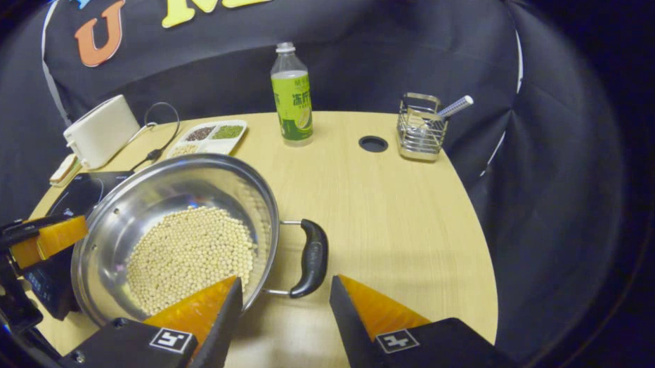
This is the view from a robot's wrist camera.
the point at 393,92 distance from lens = 58.7 cm.
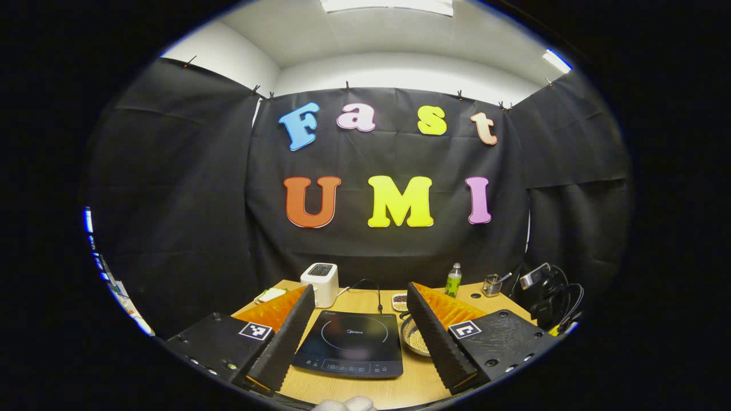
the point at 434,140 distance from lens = 89.7 cm.
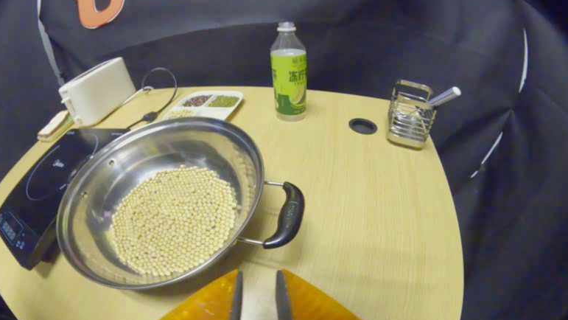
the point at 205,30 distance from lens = 57.7 cm.
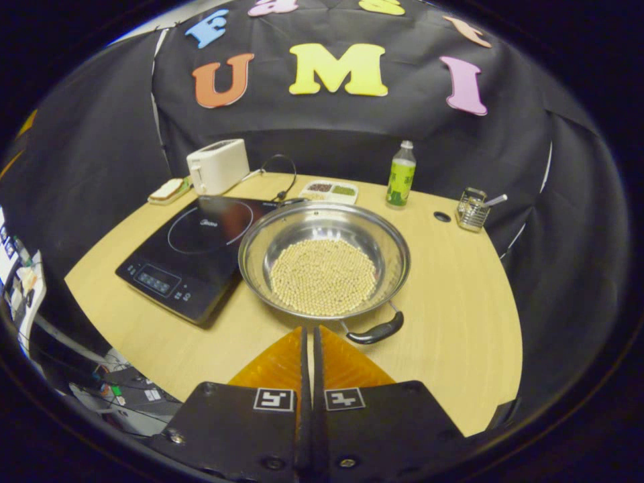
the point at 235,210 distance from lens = 46.0 cm.
